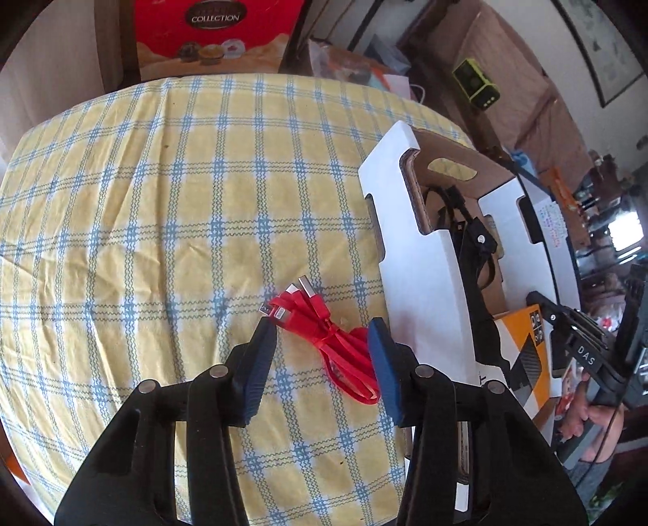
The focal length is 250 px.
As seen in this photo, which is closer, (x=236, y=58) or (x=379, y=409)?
(x=379, y=409)

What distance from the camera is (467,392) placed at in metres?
0.07

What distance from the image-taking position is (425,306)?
0.393 ft

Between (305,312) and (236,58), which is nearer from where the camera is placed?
(305,312)

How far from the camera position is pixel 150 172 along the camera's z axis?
0.13 m

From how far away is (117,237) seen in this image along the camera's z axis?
0.11 m

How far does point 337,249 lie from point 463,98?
591 millimetres

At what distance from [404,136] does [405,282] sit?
8.8cm

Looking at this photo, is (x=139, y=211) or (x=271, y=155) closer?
(x=139, y=211)

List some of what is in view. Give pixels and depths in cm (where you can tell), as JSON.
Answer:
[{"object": "bundled red cable", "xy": [324, 324]}, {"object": "cardboard box", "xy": [417, 263], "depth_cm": 12.6}, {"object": "yellow checked tablecloth", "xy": [162, 202], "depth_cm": 13.0}]

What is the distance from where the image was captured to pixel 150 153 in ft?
0.44

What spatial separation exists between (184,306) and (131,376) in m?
0.05

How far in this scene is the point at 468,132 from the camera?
0.45 metres

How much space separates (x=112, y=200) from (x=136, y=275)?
57 millimetres

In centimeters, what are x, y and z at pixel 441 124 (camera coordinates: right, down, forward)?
(16.4, -18.8, 27.9)

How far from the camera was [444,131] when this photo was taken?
0.28 meters

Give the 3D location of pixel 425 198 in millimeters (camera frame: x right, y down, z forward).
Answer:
(94, -57, 209)

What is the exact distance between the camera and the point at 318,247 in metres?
0.16
